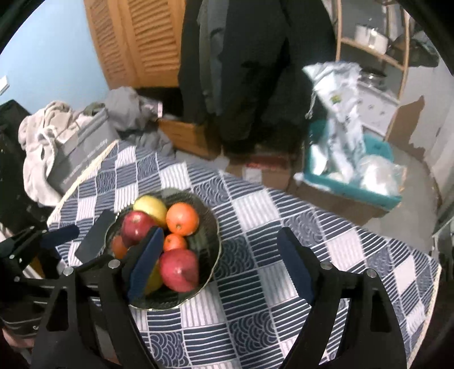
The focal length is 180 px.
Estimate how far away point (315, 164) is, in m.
0.471
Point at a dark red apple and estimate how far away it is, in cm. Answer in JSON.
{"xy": [178, 264], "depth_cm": 22.5}
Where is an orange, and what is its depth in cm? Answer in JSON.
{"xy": [182, 218], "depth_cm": 30.3}
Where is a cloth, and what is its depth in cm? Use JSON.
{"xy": [246, 319], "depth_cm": 21.5}
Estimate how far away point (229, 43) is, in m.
0.351
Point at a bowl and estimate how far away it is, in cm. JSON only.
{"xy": [204, 242], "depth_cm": 32.1}
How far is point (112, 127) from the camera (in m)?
0.548
